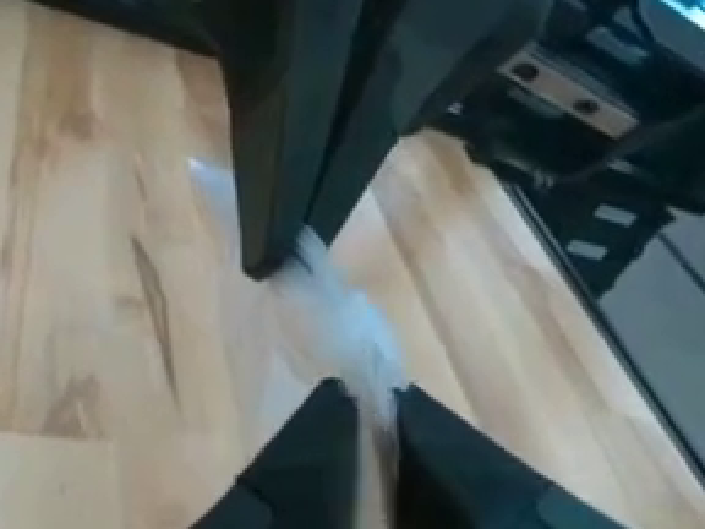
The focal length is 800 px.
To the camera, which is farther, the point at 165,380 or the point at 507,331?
the point at 507,331

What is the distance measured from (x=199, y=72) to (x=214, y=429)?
1.039 feet

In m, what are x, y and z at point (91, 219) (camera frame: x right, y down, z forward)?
(-0.124, -0.021, 0.369)

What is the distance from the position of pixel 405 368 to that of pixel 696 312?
2.420 meters

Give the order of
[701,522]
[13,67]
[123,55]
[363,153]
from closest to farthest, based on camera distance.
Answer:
[363,153], [701,522], [13,67], [123,55]

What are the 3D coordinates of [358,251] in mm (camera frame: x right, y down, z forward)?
(2, -8, 461)

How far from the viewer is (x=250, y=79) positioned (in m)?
0.166

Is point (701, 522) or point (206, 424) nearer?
point (206, 424)

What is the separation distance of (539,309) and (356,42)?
1.207 feet

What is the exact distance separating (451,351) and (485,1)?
0.276m

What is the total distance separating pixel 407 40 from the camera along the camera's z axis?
0.539 feet

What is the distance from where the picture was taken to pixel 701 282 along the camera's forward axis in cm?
279.6

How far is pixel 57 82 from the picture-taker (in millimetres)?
450

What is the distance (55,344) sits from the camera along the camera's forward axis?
29.9 cm

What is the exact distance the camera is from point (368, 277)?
44.3 cm

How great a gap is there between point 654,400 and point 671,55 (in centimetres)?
33.6

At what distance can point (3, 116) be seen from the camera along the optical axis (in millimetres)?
399

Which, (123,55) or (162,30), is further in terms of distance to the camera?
(162,30)

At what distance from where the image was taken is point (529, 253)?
569 millimetres

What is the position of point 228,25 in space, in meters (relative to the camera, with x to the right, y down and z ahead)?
(-0.028, -0.054, 0.180)

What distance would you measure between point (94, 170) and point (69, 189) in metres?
0.026

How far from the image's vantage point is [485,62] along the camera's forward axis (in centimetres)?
17.6

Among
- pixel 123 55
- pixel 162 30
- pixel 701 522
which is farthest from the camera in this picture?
pixel 162 30
